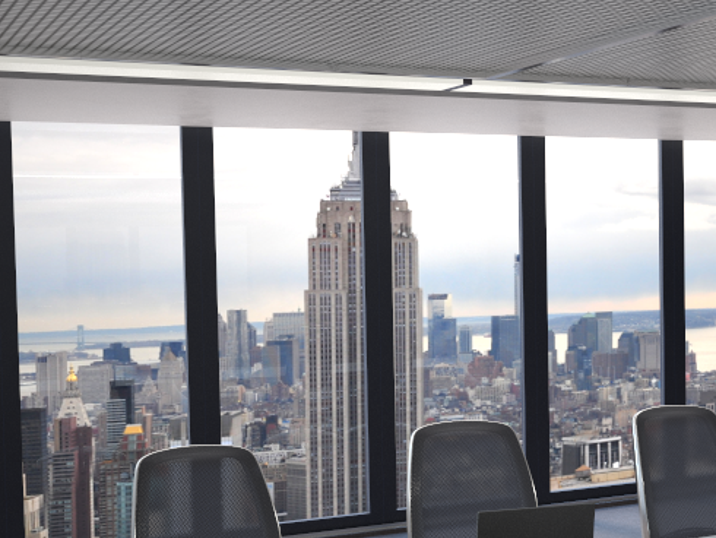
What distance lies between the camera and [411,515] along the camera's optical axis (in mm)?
4512

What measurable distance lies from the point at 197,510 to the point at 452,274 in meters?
4.55

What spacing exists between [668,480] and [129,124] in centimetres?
416

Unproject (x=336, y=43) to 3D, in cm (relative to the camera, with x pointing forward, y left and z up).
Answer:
(330, 5, 57)

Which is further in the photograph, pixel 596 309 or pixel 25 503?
pixel 596 309

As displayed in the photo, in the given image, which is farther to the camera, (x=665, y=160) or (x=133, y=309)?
(x=665, y=160)

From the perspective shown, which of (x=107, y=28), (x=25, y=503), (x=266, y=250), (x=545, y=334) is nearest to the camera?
(x=107, y=28)

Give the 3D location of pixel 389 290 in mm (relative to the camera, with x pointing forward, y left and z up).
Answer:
(8316, -204, -137)

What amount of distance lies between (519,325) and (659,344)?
1167mm

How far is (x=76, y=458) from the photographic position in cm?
759

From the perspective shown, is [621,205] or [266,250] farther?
[621,205]

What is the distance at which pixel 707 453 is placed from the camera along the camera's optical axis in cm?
491

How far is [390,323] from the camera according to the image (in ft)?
27.3

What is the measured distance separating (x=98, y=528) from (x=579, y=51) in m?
5.21

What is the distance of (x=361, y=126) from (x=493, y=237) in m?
1.40

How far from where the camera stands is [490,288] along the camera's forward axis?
8.61 meters

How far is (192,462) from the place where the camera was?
4222 millimetres

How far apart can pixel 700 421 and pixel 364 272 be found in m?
3.57

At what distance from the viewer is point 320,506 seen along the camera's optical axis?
26.8 ft

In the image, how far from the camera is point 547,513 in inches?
148

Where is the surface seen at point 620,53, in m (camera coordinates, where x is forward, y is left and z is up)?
(3.49, -0.71, 0.58)

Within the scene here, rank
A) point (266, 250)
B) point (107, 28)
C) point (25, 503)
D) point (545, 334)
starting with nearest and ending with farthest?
point (107, 28)
point (25, 503)
point (266, 250)
point (545, 334)

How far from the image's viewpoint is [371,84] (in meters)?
5.13
